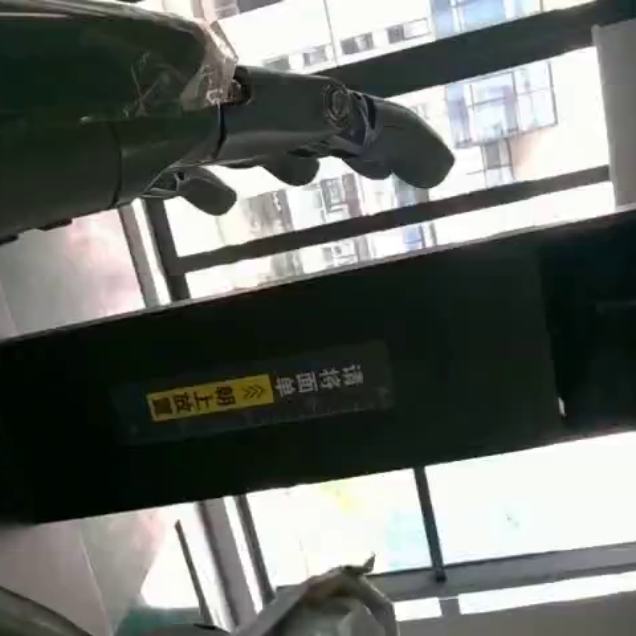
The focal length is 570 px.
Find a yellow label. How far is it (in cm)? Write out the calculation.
Location: (236, 394)
Edges: (149, 408), (272, 388)
Size in the image = √((272 − 149)² + (408 − 388)²) = 125 px
Actual size ≈ 9.1 cm
Distance = focal length × actual size / size in the image = 570 × 9.1 / 125 = 41.5 cm
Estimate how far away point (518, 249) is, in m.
0.352
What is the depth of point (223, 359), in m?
0.393
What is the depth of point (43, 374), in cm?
41.2
